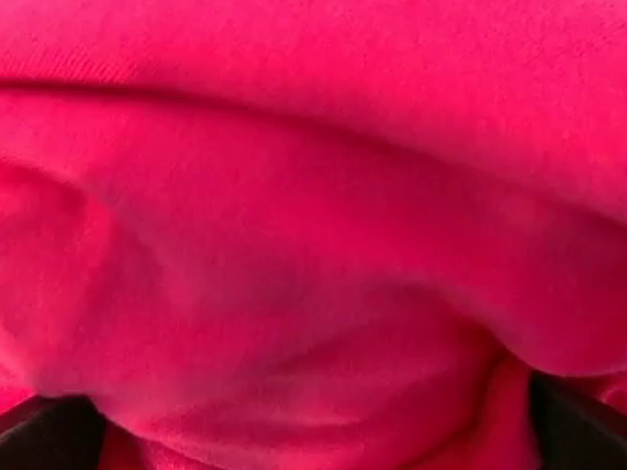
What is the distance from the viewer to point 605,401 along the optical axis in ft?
0.38

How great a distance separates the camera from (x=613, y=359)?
103mm

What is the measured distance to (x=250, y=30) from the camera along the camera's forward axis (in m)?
0.09

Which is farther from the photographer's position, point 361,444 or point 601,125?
point 361,444

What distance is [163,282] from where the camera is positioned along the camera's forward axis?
9.9 cm

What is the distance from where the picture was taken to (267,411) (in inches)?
4.20

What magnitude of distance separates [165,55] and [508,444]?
77 millimetres

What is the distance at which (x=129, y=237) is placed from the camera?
0.10 meters

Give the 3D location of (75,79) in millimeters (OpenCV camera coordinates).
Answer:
(-30, -19, 93)

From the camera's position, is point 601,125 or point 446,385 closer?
point 601,125

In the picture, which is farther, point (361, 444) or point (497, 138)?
point (361, 444)

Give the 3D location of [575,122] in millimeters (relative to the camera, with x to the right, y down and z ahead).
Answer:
(31, -13, 88)

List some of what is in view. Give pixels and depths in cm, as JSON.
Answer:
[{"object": "shirt", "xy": [308, 209], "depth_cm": 9.5}]

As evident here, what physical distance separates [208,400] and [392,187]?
0.04m

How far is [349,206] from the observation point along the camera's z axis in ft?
0.32

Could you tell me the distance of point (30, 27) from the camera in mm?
93

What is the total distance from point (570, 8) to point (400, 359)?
5.1cm

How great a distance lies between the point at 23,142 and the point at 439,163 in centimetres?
5.3
